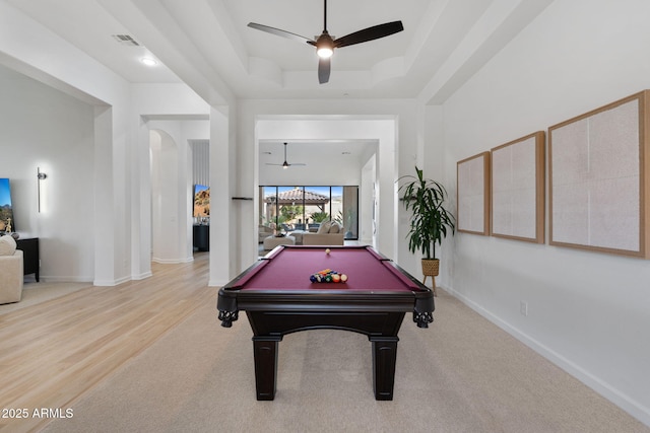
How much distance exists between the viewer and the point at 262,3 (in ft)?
10.4

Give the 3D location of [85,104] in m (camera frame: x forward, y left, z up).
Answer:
(5.00, 3.87, 1.81)

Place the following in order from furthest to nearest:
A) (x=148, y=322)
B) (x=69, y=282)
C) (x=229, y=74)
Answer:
1. (x=69, y=282)
2. (x=229, y=74)
3. (x=148, y=322)

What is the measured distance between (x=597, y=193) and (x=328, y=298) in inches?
73.2

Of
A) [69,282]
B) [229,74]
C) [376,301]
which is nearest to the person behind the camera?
[376,301]

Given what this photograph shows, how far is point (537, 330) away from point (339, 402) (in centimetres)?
184

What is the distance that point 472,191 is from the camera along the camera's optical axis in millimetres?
3641

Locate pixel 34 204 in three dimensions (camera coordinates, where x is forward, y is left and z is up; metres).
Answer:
(5.02, 4.73, 0.20)

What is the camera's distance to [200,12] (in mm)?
2857

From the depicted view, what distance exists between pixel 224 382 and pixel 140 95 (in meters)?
4.95

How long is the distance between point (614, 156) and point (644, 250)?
0.57 m

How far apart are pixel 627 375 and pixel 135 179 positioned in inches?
243

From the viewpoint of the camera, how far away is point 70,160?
197 inches

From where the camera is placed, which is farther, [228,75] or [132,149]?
[132,149]

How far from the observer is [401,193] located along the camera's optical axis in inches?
194

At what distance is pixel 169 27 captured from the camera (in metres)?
2.92

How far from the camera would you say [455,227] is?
4.17 meters

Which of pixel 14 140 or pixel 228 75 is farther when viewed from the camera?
pixel 14 140

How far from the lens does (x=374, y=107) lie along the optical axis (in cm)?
501

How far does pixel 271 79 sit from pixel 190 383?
3.82 meters

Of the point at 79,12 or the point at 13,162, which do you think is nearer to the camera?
the point at 79,12

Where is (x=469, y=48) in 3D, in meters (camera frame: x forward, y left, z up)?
(3.18, -1.49, 1.74)

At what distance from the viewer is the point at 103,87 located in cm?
449
